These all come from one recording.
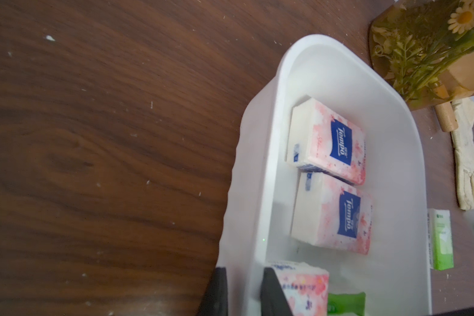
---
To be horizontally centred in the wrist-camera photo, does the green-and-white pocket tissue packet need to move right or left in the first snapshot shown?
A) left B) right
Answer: A
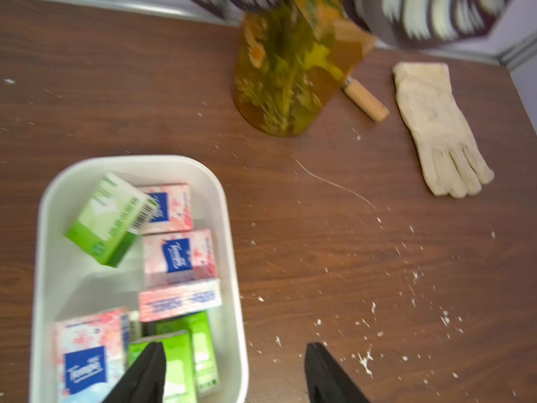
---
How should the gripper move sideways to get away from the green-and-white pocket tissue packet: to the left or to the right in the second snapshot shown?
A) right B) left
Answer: A
